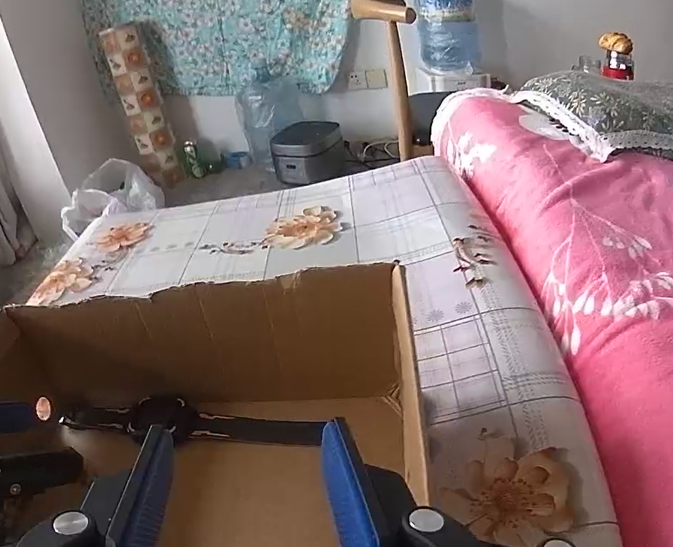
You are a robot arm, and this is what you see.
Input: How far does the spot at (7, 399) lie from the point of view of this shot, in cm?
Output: 27.3 cm.
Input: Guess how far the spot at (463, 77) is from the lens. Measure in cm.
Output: 166.2 cm.
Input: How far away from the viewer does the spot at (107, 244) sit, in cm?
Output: 60.7 cm.
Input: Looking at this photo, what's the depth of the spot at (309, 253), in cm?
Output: 50.5 cm.
